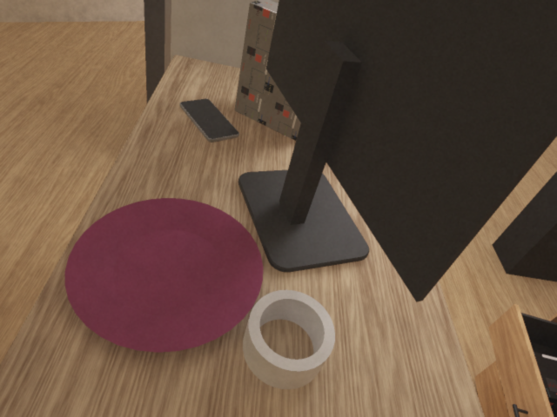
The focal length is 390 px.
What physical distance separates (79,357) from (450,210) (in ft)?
1.34

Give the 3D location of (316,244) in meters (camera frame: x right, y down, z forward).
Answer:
(0.058, 0.056, 0.600)

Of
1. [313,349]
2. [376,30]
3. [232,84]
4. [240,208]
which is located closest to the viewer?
[376,30]

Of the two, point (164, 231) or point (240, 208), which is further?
point (240, 208)

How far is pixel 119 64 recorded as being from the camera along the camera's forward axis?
8.377 ft

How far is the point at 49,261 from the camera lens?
1.41 m

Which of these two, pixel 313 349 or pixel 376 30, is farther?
pixel 313 349

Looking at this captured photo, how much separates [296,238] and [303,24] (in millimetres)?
319

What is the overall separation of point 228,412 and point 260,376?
1.96 inches

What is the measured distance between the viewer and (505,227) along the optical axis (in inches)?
83.79

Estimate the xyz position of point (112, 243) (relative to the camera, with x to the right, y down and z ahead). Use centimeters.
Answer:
(-22.4, 4.8, 52.6)

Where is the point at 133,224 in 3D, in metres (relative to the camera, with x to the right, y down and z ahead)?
(-0.207, 0.023, 0.555)

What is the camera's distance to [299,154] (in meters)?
0.56

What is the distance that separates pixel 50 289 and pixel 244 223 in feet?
0.90

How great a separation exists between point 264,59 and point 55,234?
118.8 cm

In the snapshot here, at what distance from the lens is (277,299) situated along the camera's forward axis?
18.46 inches

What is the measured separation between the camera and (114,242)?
52.8 centimetres

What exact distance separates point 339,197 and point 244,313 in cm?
31.5

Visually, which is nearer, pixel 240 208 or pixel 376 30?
pixel 376 30

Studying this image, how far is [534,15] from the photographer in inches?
10.40

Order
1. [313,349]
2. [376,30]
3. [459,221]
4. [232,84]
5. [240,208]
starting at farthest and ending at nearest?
1. [232,84]
2. [240,208]
3. [313,349]
4. [376,30]
5. [459,221]

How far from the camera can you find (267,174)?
70.1cm

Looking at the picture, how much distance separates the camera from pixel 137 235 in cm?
54.9
